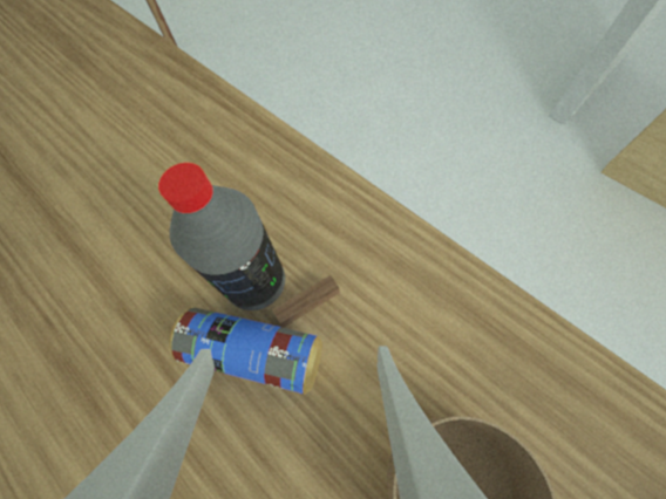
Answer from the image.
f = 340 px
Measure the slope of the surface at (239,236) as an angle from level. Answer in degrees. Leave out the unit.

58

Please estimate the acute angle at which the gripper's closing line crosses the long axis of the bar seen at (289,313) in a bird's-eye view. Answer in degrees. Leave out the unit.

31

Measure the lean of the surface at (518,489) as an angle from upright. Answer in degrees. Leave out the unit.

3

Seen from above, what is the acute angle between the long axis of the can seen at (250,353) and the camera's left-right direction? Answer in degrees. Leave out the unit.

13

